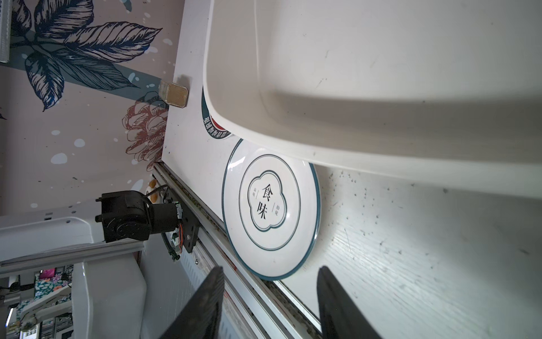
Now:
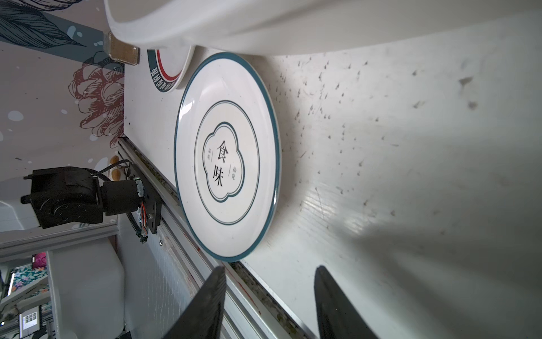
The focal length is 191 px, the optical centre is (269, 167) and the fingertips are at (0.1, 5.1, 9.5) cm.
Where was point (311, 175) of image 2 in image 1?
[341, 219]
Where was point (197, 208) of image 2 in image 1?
[240, 235]
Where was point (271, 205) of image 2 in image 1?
[312, 239]
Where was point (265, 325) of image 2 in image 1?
[296, 333]
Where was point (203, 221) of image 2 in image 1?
[246, 245]
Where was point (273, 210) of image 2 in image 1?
[314, 243]
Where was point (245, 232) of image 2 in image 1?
[286, 258]
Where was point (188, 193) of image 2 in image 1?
[233, 221]
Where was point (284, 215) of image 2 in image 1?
[319, 246]
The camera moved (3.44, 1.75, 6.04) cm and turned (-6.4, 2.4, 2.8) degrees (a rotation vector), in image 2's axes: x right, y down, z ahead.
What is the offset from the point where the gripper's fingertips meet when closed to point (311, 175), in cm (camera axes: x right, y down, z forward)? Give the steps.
Match in image 1: (341, 219)
Lens distortion: small
Corrected for the turn = (341, 219) rotated by (6.4, -2.4, -2.8) degrees = (332, 193)
Parallax in x = 332 - 311 = 21 px
Pixels from centre = 332 - 269 = 63 px
Depth = (focal length × move right - pixels from centre × move ahead) / parallax = (191 × 3.44 - 63 × 6.04) / 21 = (657.04 - 380.52) / 21 = 276.52 / 21 = 13.2 cm
Right of the camera = (x - centre x) × depth / focal length = (311 - 269) × 13.2 / 191 = 2.9 cm
Down from the camera = (y - centre y) × depth / focal length = (175 - 167) × 13.2 / 191 = 0.6 cm
From the fingertips = (right, down, depth) - fingertips = (2.9, 0.6, 13.2) - (0.1, 5.1, 9.5) = (2.8, -4.5, 3.7) cm
Would closing now pinch that exact spot? no
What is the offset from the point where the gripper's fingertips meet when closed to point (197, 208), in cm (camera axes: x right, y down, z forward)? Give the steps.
Match in image 1: (240, 235)
Lens distortion: small
Corrected for the turn = (240, 235) rotated by (6.4, -2.4, -2.8) degrees = (236, 214)
Parallax in x = 236 - 197 = 39 px
Pixels from centre = 236 - 269 = -33 px
Depth = (focal length × move right - pixels from centre × move ahead) / parallax = (191 × 3.44 - (-33) × 6.04) / 39 = (657.04 - (-199.32)) / 39 = 856.36 / 39 = 22.0 cm
Right of the camera ≈ -8.3 cm
Down from the camera ≈ 4.4 cm
From the fingertips = (right, down, depth) - fingertips = (-8.3, 4.4, 22.0) - (0.1, 5.1, 9.5) = (-8.4, -0.7, 12.5) cm
Would closing now pinch that exact spot? no
